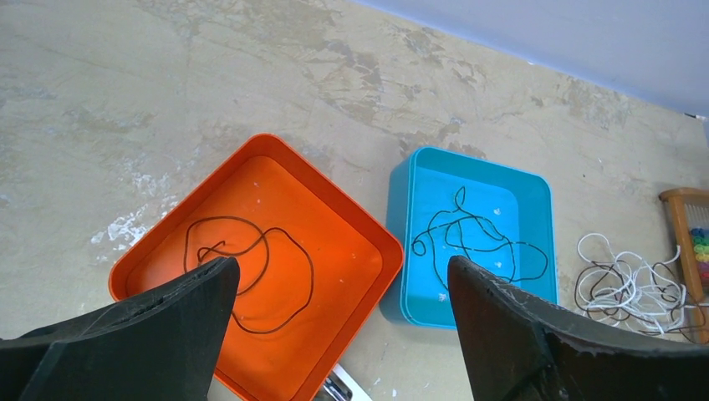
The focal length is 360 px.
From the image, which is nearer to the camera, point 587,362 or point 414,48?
point 587,362

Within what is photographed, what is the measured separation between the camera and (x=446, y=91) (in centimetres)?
48.8

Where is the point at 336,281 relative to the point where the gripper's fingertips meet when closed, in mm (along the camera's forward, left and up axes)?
(222, 16, -54)

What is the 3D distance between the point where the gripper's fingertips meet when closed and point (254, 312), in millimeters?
223

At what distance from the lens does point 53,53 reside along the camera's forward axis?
1.117ft

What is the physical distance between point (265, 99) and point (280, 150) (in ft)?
0.28

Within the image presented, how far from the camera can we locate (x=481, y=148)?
1.582ft

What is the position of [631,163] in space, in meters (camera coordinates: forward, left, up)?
(0.578, -0.442, 0.066)

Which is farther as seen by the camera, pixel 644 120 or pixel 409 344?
pixel 644 120

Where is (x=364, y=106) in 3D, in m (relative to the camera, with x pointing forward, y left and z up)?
(0.439, -0.005, 0.119)

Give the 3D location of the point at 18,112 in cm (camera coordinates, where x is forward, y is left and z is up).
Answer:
(31.8, 30.5, 8.2)

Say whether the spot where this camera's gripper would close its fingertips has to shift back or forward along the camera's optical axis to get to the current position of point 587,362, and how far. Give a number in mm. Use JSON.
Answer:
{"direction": "back", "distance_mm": 89}

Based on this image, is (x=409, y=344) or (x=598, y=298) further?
(x=598, y=298)

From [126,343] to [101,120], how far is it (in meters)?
0.34

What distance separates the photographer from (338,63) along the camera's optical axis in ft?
1.45

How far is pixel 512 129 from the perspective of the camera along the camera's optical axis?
0.51 m

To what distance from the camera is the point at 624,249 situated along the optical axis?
1.713 feet

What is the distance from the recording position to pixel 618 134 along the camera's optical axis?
587 millimetres

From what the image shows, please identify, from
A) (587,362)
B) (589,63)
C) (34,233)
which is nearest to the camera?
(587,362)

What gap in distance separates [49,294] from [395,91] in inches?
16.07

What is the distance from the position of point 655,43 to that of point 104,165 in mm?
732

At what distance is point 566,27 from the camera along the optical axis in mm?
509

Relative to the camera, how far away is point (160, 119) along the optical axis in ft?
1.17

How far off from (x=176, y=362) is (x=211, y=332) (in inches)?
0.92

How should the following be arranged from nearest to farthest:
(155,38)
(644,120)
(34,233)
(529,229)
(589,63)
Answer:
(34,233), (155,38), (529,229), (589,63), (644,120)

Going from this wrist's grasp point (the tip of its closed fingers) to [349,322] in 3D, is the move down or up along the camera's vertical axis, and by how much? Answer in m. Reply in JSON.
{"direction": "down", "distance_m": 0.092}

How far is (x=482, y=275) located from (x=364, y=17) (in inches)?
17.83
